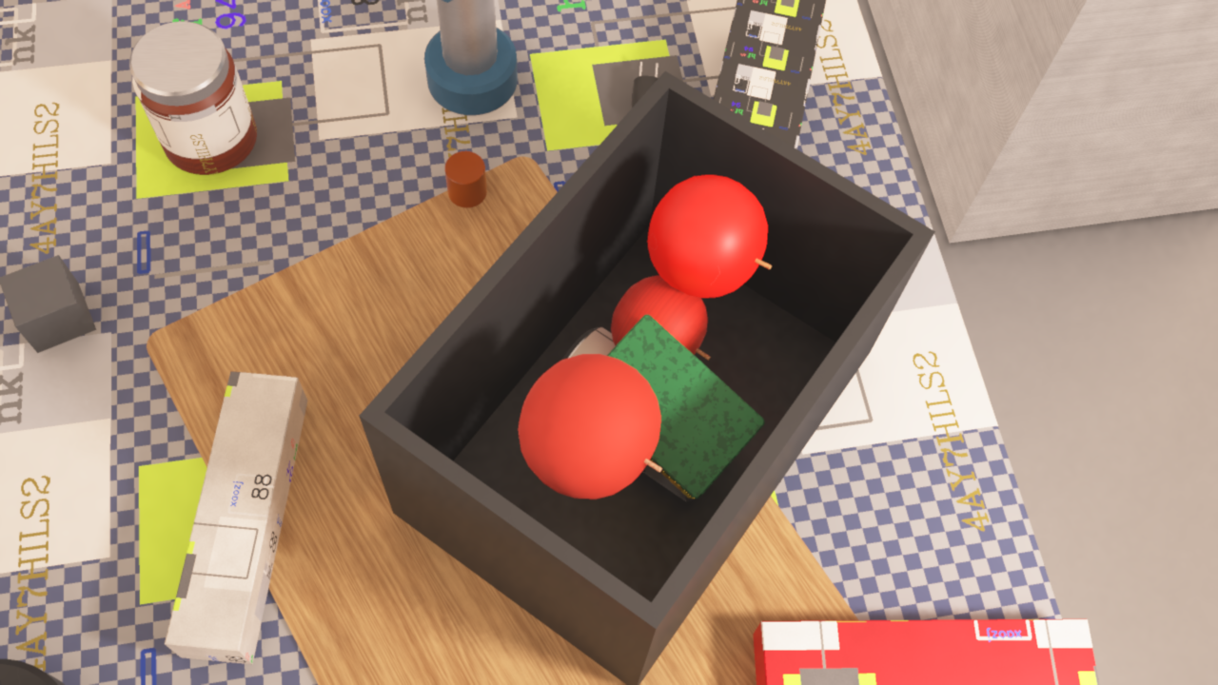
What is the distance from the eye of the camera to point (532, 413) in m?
0.676

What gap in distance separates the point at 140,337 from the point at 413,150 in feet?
0.813

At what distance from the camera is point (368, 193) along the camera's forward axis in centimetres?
95.2

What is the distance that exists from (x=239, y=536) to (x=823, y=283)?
422 mm

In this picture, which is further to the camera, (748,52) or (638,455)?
(748,52)

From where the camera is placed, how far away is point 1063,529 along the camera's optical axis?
5.561 feet

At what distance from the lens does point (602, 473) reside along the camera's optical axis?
2.196 feet

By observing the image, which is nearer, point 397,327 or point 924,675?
point 924,675

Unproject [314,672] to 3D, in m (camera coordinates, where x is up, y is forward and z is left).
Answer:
(-0.210, 0.790, 0.187)

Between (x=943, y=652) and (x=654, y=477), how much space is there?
0.697 feet

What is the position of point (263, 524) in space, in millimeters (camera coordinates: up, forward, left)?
(-116, 789, 220)

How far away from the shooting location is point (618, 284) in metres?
0.920

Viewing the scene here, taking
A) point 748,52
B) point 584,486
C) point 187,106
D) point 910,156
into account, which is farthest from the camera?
point 910,156

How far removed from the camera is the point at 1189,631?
64.58 inches

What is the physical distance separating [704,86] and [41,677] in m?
0.644

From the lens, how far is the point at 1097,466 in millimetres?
1738

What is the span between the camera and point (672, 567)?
0.827 metres
